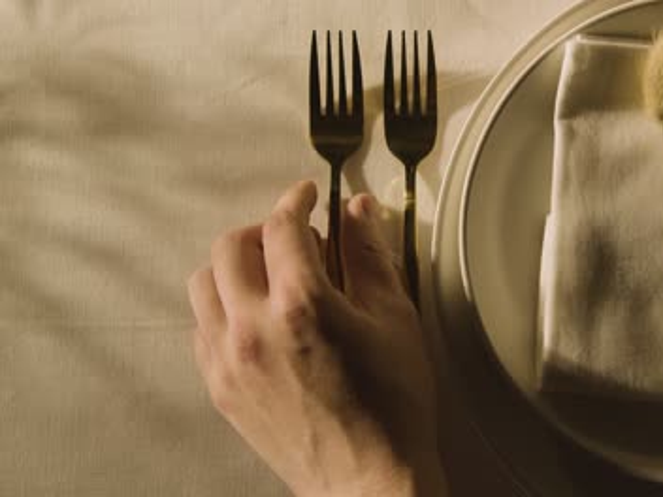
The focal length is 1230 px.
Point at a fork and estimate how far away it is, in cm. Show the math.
Location: (411, 136)
Edges: (413, 34), (417, 307)
Size in the image = √((417 - 413)² + (307 - 34)²) = 273 px
Actual size ≈ 13.4 cm
Distance from the camera = focal length × actual size / size in the image = 1230 × 13.4 / 273 = 60.4 cm
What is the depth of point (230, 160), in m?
0.63
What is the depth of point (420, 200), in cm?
61.5
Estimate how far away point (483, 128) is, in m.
0.58
